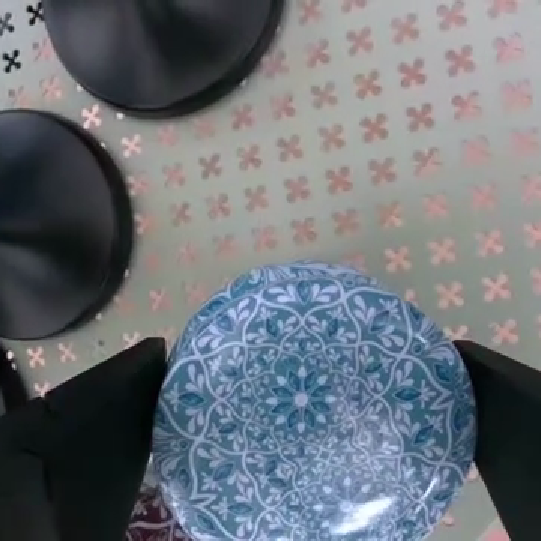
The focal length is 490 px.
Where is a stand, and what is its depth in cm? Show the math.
Pixel: (158, 54)
Edges: (60, 58), (260, 58)
Apparent span = 260 - 60 = 200 px
True span: about 5.6 cm
Distance from the camera = focal length * true span / apparent span = 490 * 5.6 / 200 = 13.7 cm
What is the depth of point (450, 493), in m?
0.088
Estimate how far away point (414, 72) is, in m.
0.121
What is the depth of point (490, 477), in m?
0.090
